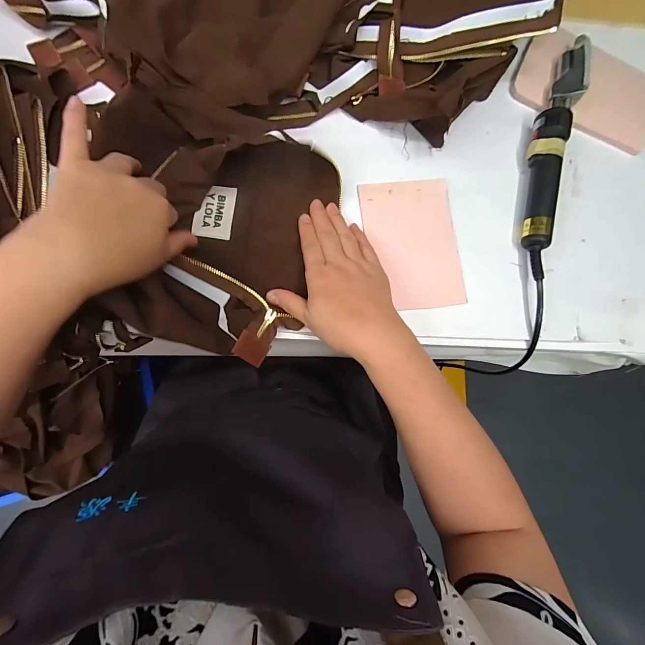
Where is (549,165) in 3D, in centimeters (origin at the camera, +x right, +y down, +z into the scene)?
(25.4, -17.5, 38.2)

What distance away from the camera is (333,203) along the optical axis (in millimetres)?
378

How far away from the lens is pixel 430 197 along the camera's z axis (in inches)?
15.23

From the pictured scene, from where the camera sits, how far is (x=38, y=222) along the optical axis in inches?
8.84

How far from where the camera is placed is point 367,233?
1.259 feet

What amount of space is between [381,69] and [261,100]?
14.7 cm

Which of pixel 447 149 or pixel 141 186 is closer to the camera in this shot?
pixel 141 186

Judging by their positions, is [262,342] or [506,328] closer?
[262,342]

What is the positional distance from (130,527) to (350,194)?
0.356m

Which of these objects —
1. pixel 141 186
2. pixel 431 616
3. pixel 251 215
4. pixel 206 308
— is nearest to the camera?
pixel 431 616

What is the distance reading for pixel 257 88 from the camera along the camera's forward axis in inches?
13.74

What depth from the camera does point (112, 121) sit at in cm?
29.7

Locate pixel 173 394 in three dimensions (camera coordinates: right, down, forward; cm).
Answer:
(-21.5, 10.3, 49.3)

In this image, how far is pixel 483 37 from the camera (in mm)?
376

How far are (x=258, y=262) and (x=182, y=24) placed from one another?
9.92 inches

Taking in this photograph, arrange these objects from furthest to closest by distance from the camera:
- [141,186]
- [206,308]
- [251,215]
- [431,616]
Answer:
[251,215] > [206,308] > [141,186] > [431,616]

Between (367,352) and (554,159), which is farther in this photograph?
(554,159)

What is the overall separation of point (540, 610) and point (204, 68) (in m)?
0.553

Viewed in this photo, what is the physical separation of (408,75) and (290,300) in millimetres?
297

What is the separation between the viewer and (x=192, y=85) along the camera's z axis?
1.241 ft

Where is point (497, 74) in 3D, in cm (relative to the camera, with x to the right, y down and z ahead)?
(20.2, -28.7, 39.5)

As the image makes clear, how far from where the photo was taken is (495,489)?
297mm

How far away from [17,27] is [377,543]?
0.608 meters
